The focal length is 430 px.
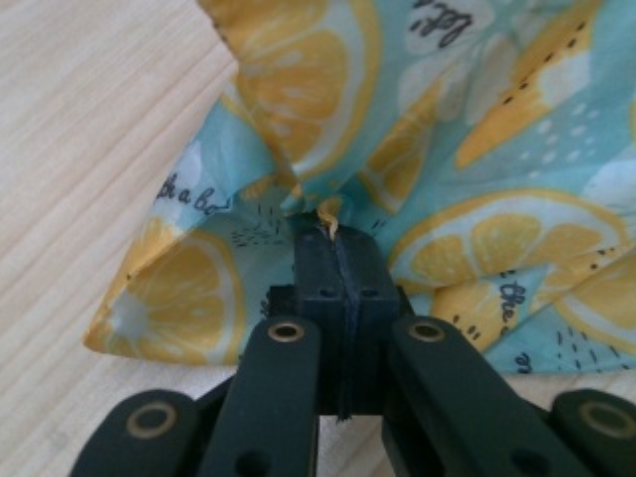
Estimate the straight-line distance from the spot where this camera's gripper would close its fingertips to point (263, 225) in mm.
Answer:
27

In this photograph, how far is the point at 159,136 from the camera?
0.140 m

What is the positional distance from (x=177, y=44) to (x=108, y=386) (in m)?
0.117

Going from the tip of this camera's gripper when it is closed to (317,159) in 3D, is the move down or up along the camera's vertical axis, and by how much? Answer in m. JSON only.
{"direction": "up", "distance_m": 0.025}

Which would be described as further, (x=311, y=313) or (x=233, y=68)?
(x=233, y=68)

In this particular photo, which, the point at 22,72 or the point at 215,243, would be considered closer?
the point at 215,243

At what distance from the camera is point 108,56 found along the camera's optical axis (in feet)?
0.508

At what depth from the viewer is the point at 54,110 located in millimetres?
150

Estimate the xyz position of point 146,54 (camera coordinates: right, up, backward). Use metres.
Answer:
(-0.063, 0.067, -0.152)

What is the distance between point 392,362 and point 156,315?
2.07 inches

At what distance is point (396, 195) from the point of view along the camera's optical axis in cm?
9.6

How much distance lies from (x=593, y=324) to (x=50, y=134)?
17.0 centimetres

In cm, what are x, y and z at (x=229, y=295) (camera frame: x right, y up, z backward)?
(-2.0, -1.3, -9.7)

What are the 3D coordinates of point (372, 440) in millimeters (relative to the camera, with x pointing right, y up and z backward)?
(13, -49, -105)

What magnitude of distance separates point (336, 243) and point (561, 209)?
50 millimetres

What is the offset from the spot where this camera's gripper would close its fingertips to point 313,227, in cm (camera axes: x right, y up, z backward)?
(-0.2, 1.0, 1.5)

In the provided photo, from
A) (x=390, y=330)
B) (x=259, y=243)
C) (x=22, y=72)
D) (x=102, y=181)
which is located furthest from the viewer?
(x=22, y=72)

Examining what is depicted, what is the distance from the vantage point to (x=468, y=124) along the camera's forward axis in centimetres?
10.1

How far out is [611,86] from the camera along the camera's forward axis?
3.75 inches

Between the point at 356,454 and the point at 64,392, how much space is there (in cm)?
8.2

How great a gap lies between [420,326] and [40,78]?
0.166 m

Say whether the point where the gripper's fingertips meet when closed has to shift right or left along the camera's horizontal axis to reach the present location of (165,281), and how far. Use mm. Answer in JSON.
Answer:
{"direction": "left", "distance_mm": 35}

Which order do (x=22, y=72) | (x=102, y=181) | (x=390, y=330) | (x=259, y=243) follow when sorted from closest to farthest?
(x=390, y=330) → (x=259, y=243) → (x=102, y=181) → (x=22, y=72)

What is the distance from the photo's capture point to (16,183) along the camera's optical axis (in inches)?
5.58

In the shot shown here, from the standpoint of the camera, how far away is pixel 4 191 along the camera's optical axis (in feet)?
0.464

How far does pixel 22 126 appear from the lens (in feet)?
0.493

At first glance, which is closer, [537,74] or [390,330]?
[390,330]
